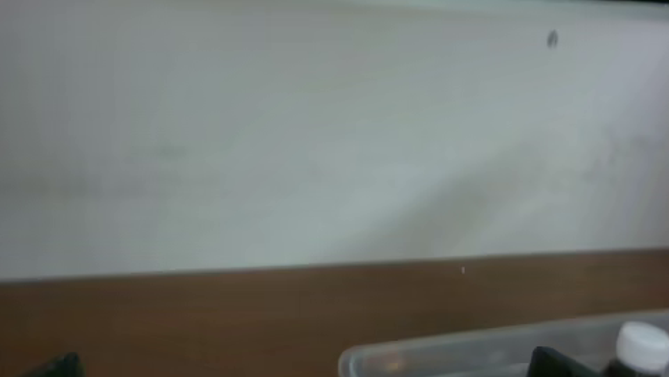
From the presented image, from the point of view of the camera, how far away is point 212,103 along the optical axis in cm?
57.1

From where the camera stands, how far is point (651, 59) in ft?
2.36

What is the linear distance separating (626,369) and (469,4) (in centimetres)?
48.0

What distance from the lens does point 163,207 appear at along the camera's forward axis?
588 millimetres

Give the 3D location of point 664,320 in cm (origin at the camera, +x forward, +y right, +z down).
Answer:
(38.5, 27.6, 11.1)

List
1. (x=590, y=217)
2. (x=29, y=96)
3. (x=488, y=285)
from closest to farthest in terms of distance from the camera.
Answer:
(x=29, y=96) < (x=488, y=285) < (x=590, y=217)

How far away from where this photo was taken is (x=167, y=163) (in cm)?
57.5

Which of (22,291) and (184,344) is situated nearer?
(184,344)

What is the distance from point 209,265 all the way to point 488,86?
470 mm

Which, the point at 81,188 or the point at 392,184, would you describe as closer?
the point at 81,188

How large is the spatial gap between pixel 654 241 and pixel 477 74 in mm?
476

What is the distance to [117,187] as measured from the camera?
22.30 inches

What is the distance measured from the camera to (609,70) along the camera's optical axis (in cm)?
70.5

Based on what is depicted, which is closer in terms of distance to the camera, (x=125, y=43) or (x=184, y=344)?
(x=184, y=344)

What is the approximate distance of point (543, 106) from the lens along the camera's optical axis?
27.30 inches

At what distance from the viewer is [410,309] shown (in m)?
0.57

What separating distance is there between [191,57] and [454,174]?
1.318ft

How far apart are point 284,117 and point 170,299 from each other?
0.28 meters

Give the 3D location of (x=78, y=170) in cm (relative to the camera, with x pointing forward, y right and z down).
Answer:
(54.9, -32.1, -2.3)

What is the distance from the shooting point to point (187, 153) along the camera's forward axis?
578 mm

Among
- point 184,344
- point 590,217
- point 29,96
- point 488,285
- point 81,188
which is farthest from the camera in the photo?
point 590,217

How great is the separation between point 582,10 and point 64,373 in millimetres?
766

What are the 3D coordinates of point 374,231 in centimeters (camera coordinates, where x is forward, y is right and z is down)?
(67.5, 5.9, 6.5)
